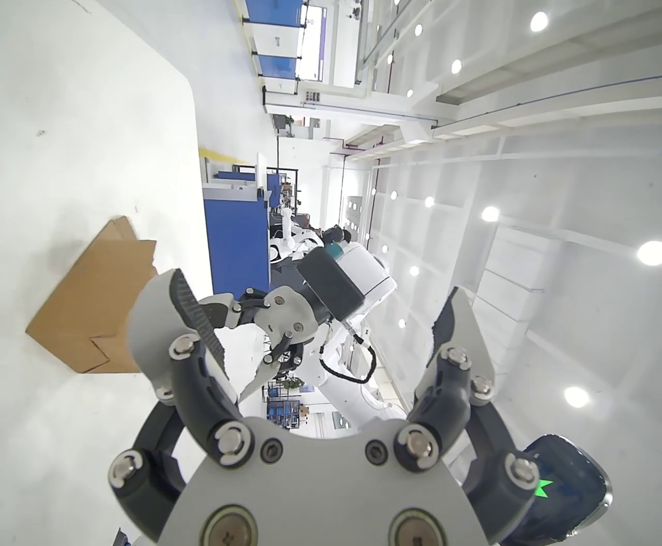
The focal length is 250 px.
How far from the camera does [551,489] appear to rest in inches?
16.40

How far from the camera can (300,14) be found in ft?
12.266

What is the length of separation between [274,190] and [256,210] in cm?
200.2

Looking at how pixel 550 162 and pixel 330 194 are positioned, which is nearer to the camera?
pixel 550 162

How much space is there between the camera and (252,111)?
5208mm

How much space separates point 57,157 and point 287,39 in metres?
5.940

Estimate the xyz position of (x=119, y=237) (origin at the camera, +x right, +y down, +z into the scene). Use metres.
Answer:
(-0.260, -0.055, 0.306)

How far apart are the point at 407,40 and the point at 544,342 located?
6.306 meters

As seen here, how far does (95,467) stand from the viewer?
253 mm

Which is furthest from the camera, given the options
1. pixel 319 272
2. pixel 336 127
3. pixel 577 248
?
pixel 336 127

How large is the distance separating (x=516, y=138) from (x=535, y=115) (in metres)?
0.625

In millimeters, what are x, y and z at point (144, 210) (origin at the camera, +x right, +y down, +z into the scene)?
(-270, -105, 363)

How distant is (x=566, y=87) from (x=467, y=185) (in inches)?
71.31

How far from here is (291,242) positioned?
240.1 centimetres

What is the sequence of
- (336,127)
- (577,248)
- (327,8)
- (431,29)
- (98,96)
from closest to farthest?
(98,96)
(577,248)
(431,29)
(327,8)
(336,127)

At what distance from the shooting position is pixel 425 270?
5.190m

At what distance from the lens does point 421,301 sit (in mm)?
5348

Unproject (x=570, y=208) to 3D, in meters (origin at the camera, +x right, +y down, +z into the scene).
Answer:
(2.815, -0.814, 2.625)

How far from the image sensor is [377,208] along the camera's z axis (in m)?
7.035

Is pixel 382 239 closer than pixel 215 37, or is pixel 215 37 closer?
pixel 215 37

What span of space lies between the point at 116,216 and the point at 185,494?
36.5 centimetres

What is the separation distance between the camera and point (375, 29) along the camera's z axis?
5.278 m

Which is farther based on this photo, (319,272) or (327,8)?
(327,8)
